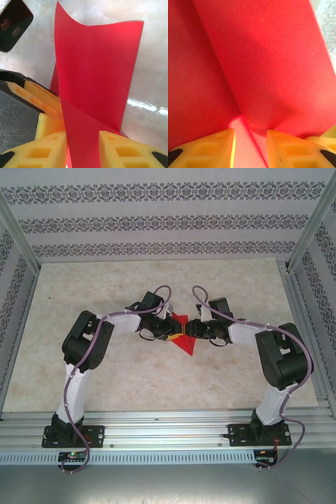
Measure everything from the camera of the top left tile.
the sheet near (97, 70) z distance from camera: 0.128 m
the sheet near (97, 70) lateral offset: 0.013 m right
